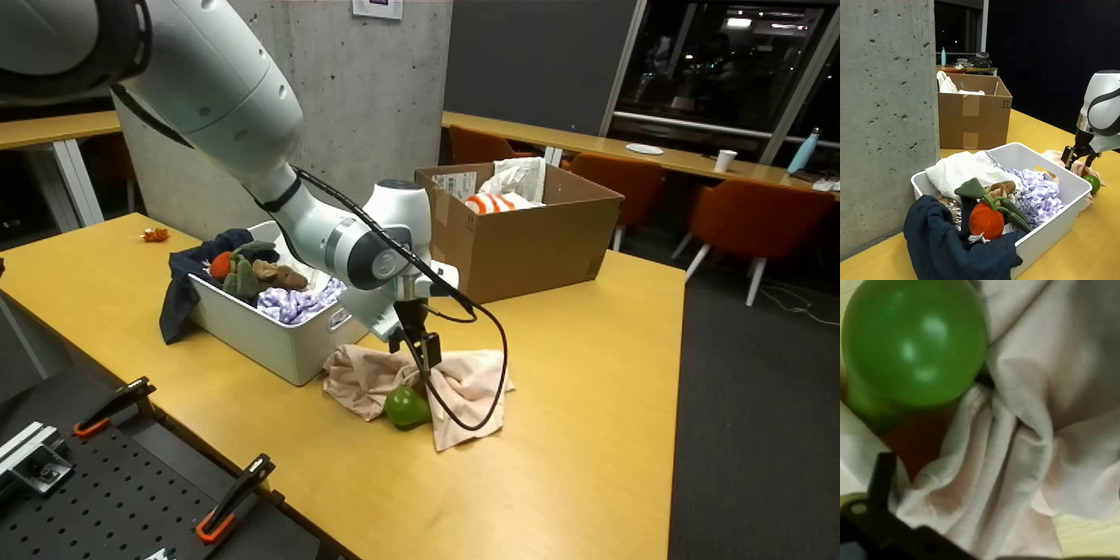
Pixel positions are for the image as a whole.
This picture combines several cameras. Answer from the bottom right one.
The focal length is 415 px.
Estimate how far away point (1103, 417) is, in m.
0.178
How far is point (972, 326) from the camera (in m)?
0.167
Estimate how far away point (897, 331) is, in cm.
16.0
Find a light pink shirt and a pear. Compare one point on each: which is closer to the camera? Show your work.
Light pink shirt: at (1074, 360), depth ≈ 19.1 cm
Pear: at (915, 335), depth ≈ 16.0 cm
Comparison: 16.0 < 19.1
Closer: pear
